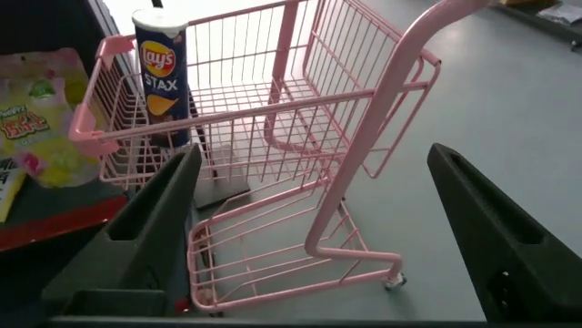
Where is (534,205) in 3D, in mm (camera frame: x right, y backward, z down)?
(1022, -1217, 169)

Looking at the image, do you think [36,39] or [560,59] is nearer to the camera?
[36,39]

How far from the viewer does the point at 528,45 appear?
2046 millimetres

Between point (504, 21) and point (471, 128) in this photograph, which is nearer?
point (471, 128)

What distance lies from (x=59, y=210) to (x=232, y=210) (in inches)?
21.75

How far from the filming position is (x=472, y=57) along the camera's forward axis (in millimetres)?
1970

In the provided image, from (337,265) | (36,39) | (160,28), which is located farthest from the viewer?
(337,265)

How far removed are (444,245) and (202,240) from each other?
0.863 metres

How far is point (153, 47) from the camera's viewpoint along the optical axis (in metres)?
0.387

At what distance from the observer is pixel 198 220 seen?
42.42 inches

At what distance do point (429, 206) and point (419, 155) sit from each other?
0.282 meters

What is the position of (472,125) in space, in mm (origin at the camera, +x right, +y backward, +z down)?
(960, -1528, -204)

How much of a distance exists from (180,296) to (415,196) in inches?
37.37

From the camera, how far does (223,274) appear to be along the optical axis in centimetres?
90.4

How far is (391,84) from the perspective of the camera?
347 mm

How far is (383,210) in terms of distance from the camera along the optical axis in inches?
46.64

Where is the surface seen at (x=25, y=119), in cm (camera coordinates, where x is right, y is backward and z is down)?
(-44.1, -49.9, -7.6)

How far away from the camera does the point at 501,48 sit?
2025 millimetres

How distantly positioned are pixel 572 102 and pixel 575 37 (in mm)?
762

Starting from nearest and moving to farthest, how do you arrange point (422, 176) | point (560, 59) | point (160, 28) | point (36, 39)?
point (160, 28) < point (36, 39) < point (422, 176) < point (560, 59)

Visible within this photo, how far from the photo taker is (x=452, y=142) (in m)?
1.452

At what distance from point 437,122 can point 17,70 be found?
1622mm

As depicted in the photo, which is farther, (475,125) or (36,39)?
(475,125)
